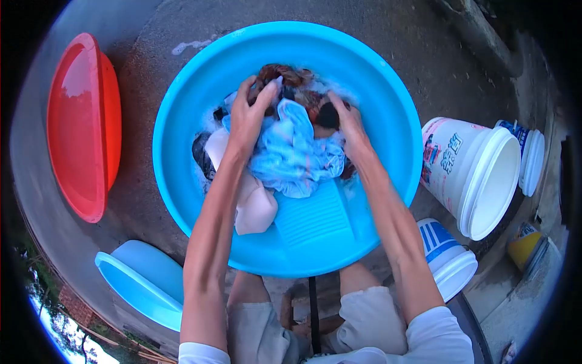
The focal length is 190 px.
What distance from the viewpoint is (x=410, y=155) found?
279mm

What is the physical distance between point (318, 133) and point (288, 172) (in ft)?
0.273

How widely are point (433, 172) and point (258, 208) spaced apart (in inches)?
16.04

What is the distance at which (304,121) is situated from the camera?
0.286m

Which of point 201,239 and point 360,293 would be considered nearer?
point 201,239

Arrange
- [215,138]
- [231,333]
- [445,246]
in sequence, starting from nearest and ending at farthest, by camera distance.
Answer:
[231,333]
[215,138]
[445,246]

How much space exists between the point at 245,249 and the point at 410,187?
14.81 inches

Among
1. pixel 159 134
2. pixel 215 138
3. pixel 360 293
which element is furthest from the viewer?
pixel 215 138

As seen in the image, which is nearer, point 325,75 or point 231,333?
point 231,333

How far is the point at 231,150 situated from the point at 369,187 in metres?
0.237

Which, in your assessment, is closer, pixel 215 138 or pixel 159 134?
pixel 159 134

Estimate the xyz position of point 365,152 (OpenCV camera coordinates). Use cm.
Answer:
(12.6, -5.0, 29.1)

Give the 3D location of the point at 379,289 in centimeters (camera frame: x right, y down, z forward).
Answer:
(15.8, 19.0, 26.2)

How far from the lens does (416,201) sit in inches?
19.84

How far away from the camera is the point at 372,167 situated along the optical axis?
0.290 metres

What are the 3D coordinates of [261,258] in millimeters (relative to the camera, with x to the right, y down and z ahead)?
(-66, 174, 399)

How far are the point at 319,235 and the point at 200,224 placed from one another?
0.242 meters

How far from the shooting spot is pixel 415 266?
21.7 centimetres

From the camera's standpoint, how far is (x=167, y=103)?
0.231m

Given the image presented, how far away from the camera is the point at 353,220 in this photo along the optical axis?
0.402 meters

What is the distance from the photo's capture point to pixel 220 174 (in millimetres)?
266

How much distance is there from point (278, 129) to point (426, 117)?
16.76 inches

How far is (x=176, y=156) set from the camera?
1.006 feet
